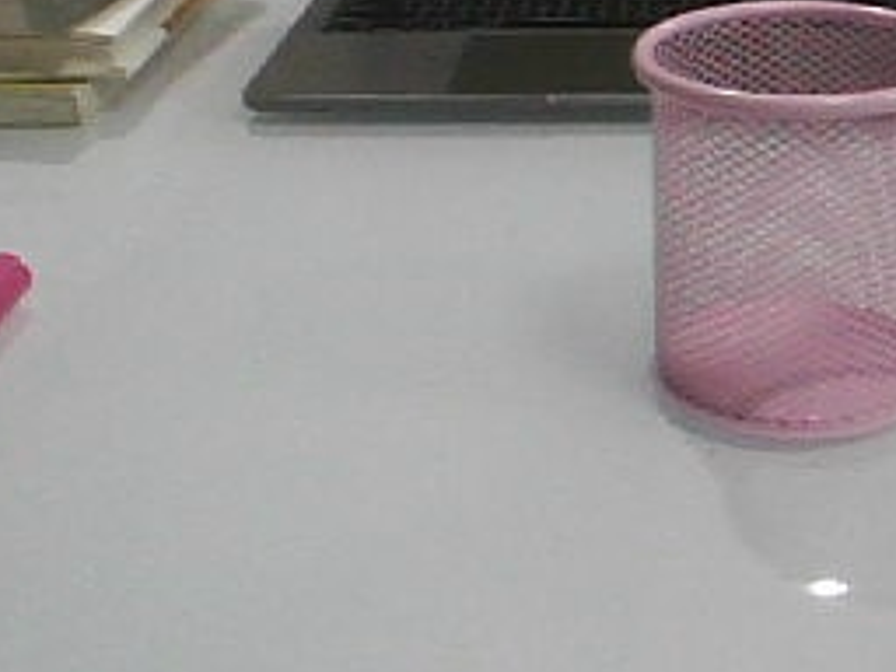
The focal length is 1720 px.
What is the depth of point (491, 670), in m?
0.381
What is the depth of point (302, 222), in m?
0.612
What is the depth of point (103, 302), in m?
0.550
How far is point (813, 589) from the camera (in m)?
0.406
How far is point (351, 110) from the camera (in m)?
0.698
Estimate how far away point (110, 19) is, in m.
0.710
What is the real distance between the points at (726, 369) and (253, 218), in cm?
23.1
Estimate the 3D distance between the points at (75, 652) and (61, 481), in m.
0.078
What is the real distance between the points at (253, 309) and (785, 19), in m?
0.194
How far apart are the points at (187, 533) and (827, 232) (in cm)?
17.7
